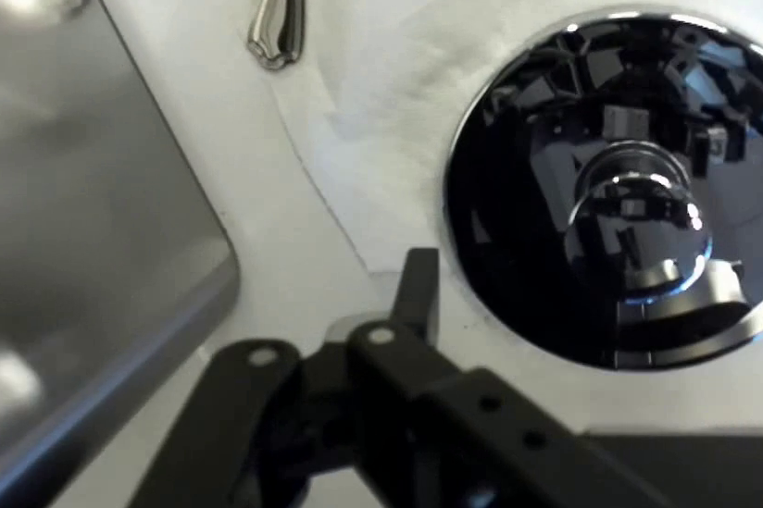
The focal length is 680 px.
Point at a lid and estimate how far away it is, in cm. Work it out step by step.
Location: (527, 242)
Endpoints: (517, 334), (759, 48)
Size in pixels = sqrt((759 - 517)^2 + (334 - 48)^2) = 375 px
True size ≈ 12.9 cm
Depth = focal length * true size / size in pixels = 680 * 12.9 / 375 = 23.4 cm
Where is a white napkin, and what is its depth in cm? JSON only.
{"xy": [397, 48], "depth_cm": 23.4}
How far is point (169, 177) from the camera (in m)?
0.252
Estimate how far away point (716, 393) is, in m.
0.266
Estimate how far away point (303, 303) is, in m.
0.285
